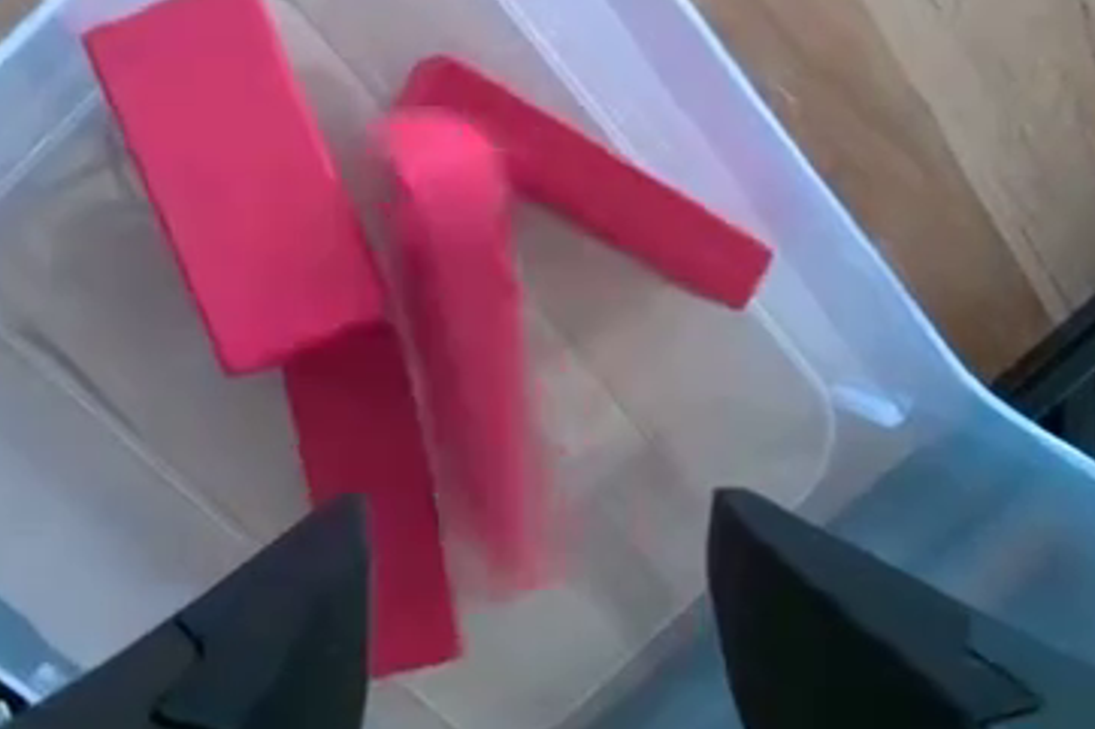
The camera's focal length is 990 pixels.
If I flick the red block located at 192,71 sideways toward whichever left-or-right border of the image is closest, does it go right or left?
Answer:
left
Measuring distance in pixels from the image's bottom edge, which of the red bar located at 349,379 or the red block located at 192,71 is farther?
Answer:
the red block
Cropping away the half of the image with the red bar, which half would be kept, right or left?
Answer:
right
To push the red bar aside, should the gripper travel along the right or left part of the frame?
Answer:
left
